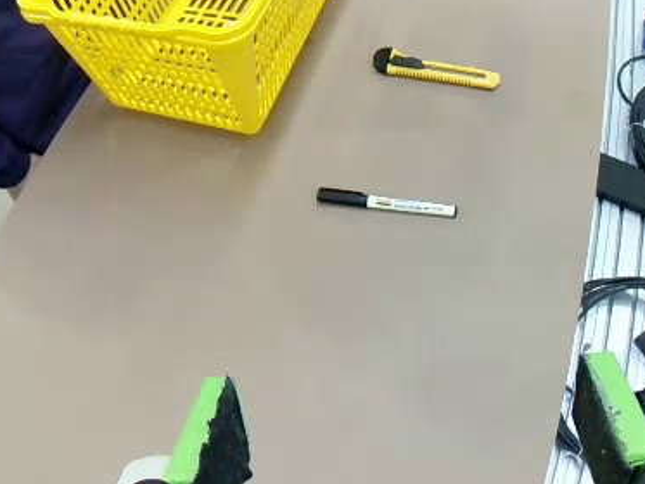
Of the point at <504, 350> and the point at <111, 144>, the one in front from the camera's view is the point at <504, 350>.
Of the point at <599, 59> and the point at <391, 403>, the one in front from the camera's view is the point at <391, 403>.
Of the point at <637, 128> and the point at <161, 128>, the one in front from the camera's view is the point at <161, 128>.
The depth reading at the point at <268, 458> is 509 millimetres.
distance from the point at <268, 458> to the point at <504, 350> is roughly 227 millimetres
